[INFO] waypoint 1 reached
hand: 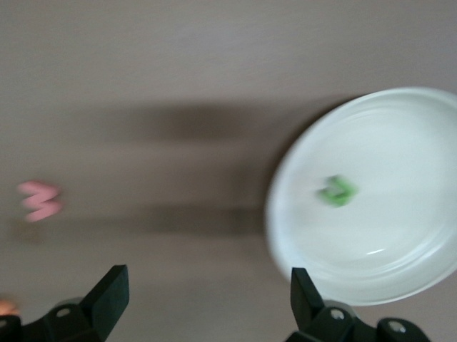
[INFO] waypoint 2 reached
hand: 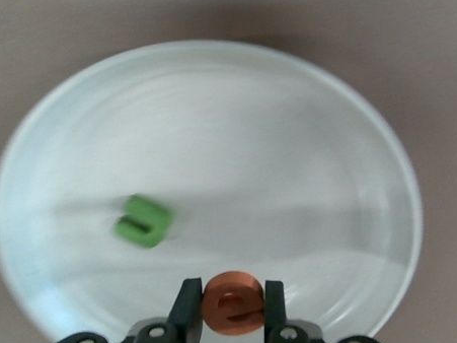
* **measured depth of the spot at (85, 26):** 172 mm
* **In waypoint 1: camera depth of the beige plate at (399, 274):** 267 mm
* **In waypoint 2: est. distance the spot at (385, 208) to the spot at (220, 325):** 97 mm
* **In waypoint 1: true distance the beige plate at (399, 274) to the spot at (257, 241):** 142 mm
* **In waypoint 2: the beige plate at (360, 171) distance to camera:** 182 mm
